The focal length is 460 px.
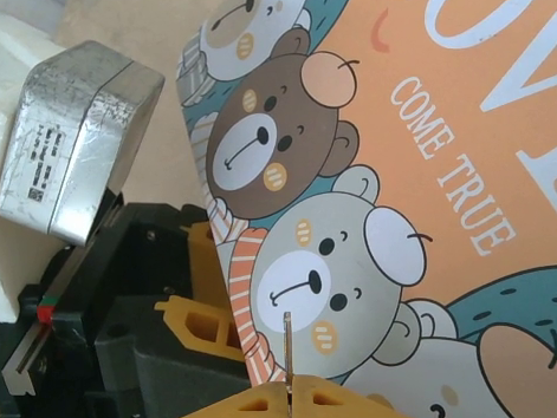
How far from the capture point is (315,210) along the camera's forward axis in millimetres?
108

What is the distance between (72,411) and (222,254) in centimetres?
5.8

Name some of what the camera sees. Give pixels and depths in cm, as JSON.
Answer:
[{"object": "thin metal key", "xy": [286, 350], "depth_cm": 9.9}]

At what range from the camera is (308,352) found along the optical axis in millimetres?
101

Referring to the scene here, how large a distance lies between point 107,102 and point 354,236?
60 millimetres

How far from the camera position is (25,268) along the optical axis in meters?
0.12

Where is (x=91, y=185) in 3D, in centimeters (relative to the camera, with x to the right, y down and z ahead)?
(-4.0, -0.5, 10.0)

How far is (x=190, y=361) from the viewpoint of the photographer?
114mm

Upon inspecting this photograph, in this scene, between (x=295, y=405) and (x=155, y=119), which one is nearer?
(x=295, y=405)

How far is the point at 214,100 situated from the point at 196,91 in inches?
0.51

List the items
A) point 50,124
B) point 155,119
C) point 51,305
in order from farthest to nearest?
point 155,119 → point 51,305 → point 50,124

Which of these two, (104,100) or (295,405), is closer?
(295,405)

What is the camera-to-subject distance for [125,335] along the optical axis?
0.385ft

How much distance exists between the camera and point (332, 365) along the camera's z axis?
9.6cm

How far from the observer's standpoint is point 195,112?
158 mm

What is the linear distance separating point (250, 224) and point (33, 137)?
0.05 metres

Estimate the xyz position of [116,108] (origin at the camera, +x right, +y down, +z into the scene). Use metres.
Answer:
(-0.035, -0.022, 0.102)

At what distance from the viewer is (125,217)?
0.15 meters
